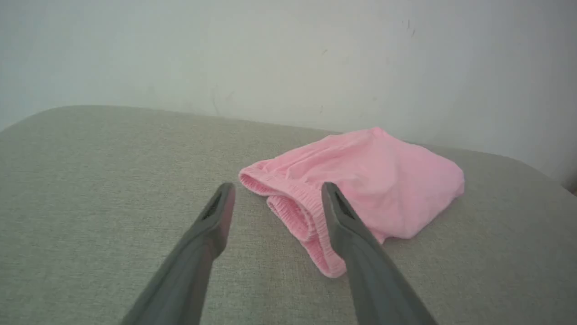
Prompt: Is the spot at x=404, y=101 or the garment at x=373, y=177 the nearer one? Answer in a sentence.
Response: Of the spot at x=404, y=101 and the garment at x=373, y=177, the shallower in depth is the garment at x=373, y=177.

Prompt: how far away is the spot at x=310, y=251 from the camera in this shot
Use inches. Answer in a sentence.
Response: Looking through the camera, the spot at x=310, y=251 is about 7.5 in away.

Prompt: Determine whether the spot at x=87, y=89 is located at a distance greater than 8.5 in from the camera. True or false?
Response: true

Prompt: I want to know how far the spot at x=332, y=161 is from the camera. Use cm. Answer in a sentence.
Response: From the viewpoint of this photo, the spot at x=332, y=161 is 27.6 cm away.

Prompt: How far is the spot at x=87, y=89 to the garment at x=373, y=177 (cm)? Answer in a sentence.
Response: The vector from the spot at x=87, y=89 to the garment at x=373, y=177 has a length of 65.0 cm.

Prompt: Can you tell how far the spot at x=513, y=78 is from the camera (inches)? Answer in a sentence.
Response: In this image, the depth of the spot at x=513, y=78 is roughly 21.5 in.

